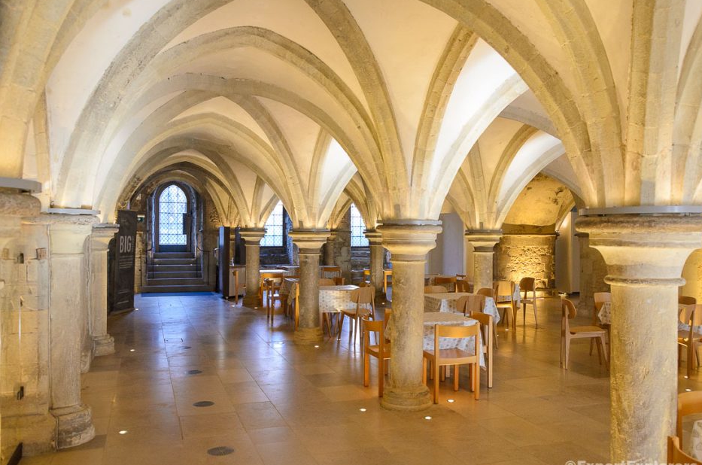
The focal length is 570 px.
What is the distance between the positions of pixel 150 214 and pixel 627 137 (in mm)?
19168

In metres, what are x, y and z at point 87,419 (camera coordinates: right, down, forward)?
(-2.07, 1.47, 4.51)

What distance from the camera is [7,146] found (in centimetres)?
202

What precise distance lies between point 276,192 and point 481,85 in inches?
233

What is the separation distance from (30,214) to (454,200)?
9.36m

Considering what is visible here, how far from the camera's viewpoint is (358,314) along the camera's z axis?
8.23 metres

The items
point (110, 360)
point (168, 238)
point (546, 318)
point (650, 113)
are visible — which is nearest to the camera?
point (650, 113)

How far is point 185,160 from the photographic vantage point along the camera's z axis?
48.4 feet

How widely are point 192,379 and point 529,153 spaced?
6942 mm

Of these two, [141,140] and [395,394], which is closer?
[395,394]

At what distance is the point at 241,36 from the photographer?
5.43 m

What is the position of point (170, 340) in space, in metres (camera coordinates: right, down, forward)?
(-2.74, 1.64, 8.69)

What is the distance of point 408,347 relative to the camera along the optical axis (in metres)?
5.31

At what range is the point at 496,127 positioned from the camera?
373 inches

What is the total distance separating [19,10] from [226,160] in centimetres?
1115

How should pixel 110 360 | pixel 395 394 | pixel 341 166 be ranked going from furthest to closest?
pixel 341 166
pixel 110 360
pixel 395 394

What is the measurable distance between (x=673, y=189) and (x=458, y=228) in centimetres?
1298

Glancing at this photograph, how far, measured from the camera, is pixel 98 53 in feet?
13.5

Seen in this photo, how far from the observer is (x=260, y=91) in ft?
23.3

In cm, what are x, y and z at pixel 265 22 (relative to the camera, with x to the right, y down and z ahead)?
(-80, -196, 534)

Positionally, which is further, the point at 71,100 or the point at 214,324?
the point at 214,324

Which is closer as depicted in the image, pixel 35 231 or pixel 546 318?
pixel 35 231

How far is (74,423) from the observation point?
14.4 ft
